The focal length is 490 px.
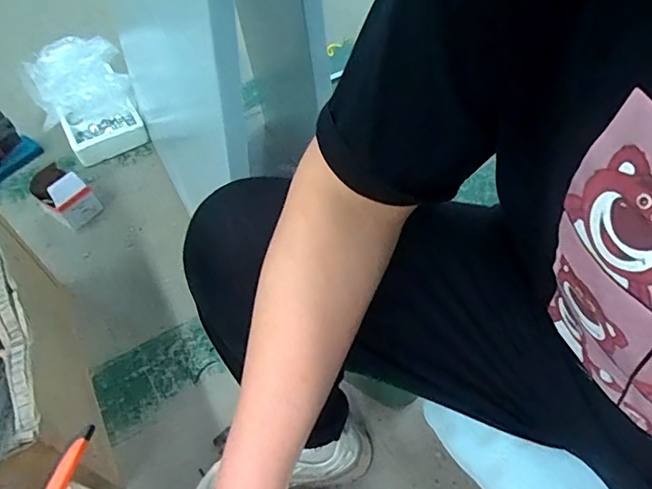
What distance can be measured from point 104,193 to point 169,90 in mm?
331

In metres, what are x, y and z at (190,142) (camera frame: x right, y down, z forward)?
(-0.344, -0.259, 1.234)

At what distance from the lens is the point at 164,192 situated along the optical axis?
1.119 meters

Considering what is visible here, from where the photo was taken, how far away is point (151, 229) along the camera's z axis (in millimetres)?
1058

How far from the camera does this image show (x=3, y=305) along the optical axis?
641mm

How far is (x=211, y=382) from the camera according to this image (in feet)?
2.652

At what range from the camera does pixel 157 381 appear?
0.823 m

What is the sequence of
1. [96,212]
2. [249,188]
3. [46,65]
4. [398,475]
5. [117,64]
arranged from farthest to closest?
[117,64] > [46,65] > [96,212] > [398,475] > [249,188]

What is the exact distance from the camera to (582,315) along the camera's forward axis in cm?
25.5

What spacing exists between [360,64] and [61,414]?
80.9 cm

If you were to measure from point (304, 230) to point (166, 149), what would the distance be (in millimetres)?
982

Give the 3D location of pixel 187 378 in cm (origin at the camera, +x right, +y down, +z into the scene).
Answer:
(-23.4, 22.6, 82.3)

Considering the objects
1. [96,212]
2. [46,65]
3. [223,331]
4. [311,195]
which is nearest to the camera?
[311,195]

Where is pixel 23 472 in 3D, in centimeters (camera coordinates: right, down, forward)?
(-34.4, 25.9, 55.4)

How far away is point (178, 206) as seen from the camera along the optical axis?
3.638ft

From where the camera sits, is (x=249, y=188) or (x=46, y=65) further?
(x=46, y=65)

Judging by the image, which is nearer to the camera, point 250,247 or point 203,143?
point 250,247

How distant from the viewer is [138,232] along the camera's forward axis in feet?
3.429

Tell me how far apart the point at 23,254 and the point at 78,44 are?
2.127ft

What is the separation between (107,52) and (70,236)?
0.527 metres

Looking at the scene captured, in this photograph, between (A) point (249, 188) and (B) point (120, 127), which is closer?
(A) point (249, 188)

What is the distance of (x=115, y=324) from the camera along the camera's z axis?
3.034 ft

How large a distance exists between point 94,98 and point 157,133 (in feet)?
0.494
